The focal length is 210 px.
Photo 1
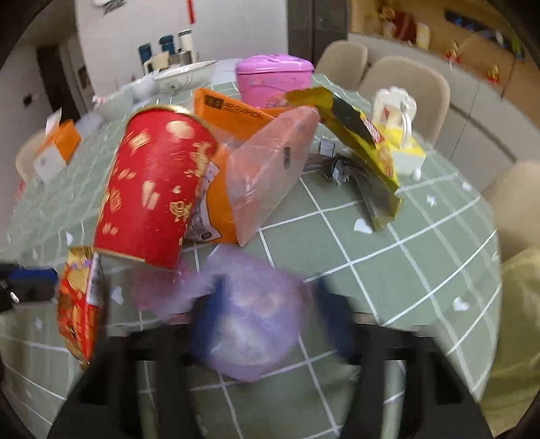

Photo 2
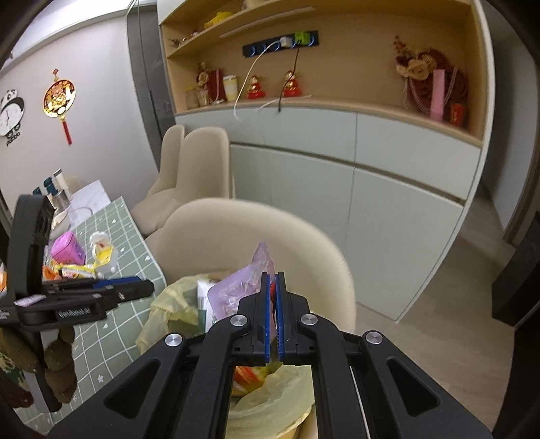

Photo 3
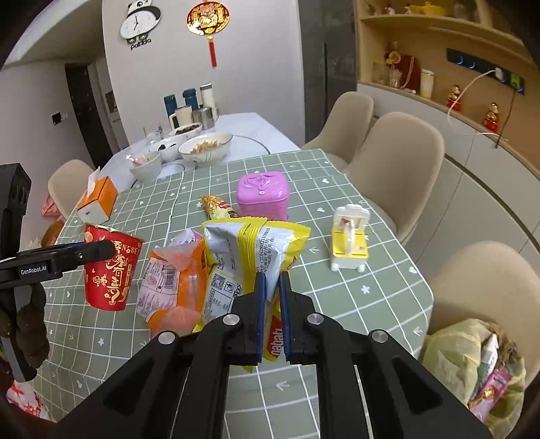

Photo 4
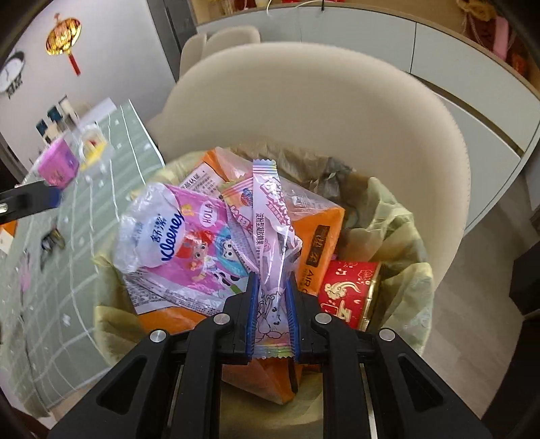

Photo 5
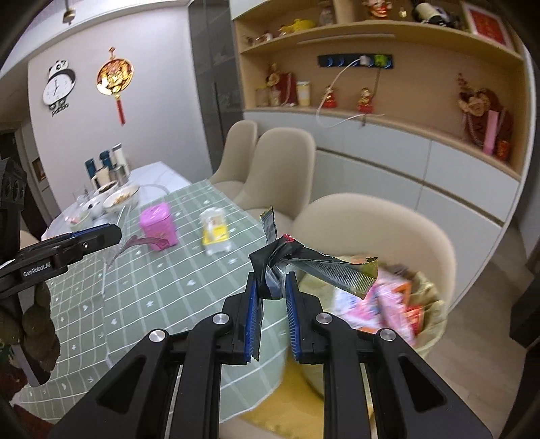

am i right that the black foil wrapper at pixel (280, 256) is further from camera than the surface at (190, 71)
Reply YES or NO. NO
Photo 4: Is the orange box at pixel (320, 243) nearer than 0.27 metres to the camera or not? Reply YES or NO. YES
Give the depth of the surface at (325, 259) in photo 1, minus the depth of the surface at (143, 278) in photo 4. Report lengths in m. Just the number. 0.033
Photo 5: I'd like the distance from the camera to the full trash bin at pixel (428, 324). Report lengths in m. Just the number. 0.222
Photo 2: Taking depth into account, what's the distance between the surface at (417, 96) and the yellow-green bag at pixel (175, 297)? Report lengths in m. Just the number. 0.963
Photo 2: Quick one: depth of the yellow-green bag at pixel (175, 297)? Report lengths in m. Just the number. 0.263
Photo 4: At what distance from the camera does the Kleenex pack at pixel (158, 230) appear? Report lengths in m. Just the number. 0.109
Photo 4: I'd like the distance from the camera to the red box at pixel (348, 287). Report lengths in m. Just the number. 0.112
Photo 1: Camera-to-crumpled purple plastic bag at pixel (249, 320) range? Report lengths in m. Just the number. 0.108
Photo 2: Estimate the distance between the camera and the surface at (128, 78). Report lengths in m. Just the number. 1.323
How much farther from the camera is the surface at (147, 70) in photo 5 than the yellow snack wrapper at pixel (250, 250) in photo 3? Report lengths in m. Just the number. 1.186
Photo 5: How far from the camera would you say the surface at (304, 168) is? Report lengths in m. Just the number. 0.890
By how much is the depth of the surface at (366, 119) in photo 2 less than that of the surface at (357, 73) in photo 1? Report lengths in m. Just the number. 0.232
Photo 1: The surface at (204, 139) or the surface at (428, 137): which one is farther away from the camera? surface at (428, 137)
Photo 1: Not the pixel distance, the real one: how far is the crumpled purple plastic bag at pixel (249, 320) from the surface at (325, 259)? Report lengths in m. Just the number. 0.064
